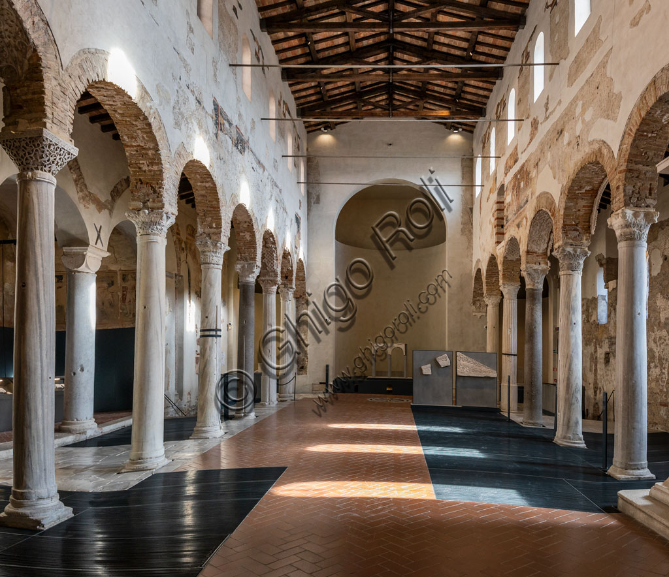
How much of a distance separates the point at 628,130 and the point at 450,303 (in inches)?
599

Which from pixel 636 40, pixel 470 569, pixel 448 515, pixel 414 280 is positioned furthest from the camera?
pixel 414 280

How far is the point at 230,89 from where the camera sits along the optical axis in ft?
38.3

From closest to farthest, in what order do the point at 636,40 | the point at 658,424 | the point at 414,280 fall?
the point at 636,40, the point at 658,424, the point at 414,280

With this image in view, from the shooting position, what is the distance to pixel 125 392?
1672 cm

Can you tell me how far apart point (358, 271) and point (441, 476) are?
66.7 feet

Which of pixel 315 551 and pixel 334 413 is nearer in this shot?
pixel 315 551

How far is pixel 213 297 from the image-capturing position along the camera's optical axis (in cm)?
1095

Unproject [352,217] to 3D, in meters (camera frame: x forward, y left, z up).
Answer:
(28.72, -0.86, 3.40)

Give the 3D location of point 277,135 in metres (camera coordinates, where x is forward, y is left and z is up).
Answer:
(17.12, 1.62, 4.39)

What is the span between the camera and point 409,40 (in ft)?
57.2

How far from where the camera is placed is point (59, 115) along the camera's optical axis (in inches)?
222

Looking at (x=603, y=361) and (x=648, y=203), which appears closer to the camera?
(x=648, y=203)

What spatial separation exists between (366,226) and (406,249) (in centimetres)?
222

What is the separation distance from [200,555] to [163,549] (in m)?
0.38

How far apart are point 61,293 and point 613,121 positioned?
13.8 m

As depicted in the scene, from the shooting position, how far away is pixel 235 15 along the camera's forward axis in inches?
483

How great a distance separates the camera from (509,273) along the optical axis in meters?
16.7

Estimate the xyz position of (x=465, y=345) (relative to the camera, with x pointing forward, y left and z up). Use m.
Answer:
(22.41, -4.91, -2.14)

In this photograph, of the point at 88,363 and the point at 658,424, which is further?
the point at 658,424

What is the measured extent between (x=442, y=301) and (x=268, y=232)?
11.8 meters

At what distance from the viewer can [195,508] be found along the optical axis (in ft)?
20.6

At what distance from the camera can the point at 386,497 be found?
22.5 ft
